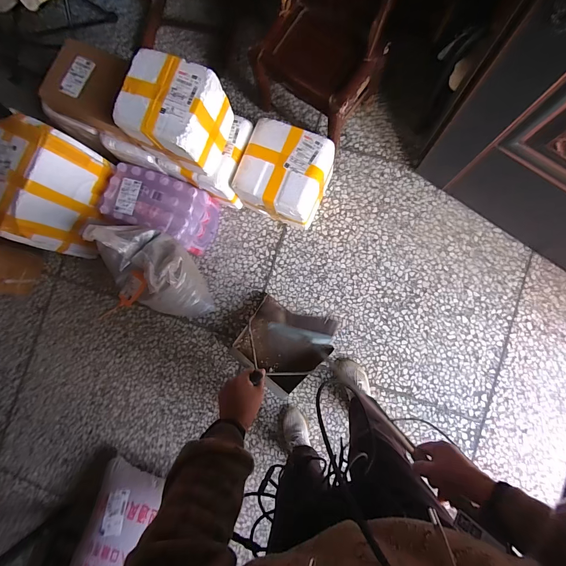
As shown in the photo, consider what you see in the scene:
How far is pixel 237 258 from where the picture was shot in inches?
50.30

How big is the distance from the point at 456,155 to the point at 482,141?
0.344 ft

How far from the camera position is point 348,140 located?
1244 millimetres

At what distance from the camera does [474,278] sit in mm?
1159

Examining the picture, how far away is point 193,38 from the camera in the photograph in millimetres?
1271

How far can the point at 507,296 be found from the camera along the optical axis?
3.735 feet

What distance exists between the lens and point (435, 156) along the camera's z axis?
1124 millimetres

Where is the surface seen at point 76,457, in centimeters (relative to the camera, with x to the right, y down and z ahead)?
(-88.6, 74.6, 131.3)

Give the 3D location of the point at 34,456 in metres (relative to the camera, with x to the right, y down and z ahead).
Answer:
(-1.084, 0.757, 1.336)

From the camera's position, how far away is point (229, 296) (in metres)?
1.275

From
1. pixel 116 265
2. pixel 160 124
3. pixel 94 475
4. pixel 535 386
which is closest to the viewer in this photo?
pixel 160 124

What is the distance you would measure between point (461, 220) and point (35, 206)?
1493 millimetres

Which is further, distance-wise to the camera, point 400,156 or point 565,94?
point 400,156

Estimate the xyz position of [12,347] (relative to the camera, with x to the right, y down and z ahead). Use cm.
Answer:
(-122.6, 29.1, 138.8)

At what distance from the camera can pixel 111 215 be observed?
3.580 feet

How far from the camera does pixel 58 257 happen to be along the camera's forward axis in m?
1.328

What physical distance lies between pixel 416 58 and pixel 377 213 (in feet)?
1.772

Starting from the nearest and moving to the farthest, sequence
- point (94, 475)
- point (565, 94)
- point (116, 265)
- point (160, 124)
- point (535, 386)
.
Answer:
1. point (565, 94)
2. point (160, 124)
3. point (116, 265)
4. point (535, 386)
5. point (94, 475)

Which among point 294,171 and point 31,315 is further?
point 31,315

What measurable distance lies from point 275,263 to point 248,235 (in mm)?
167

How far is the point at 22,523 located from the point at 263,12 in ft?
7.603

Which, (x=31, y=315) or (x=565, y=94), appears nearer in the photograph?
(x=565, y=94)

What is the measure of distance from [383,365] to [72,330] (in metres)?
1.323
